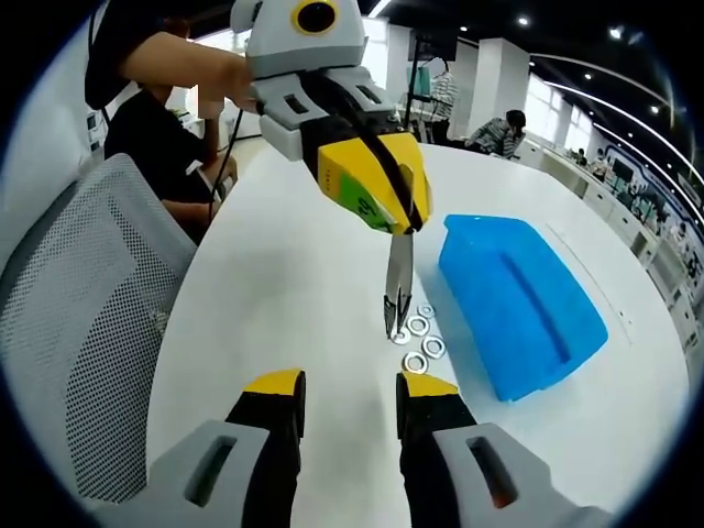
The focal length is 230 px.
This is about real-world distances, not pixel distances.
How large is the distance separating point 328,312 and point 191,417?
0.137 metres

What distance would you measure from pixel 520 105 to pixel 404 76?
7.186 ft

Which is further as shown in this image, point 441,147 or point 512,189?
point 441,147

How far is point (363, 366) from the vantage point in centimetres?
15.1

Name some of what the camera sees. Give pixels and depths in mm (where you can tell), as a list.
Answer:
- tweezers (395, 284): 126 mm
- grey mesh chair (77, 331)

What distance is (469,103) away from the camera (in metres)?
3.195

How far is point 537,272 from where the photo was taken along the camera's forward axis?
198mm

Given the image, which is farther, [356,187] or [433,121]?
[433,121]

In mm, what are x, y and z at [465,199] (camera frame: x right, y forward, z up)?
(193, 356, 118)

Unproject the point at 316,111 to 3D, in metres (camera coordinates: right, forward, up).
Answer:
(-0.019, 0.097, 0.079)

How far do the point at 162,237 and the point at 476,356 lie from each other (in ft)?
1.085

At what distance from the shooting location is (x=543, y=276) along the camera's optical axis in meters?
0.188

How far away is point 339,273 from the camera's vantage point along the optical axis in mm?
215

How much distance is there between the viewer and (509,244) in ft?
0.758

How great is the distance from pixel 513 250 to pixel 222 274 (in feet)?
1.059

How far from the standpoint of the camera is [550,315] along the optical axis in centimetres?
17.4

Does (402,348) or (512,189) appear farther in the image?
(512,189)

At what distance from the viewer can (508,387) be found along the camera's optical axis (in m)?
0.119
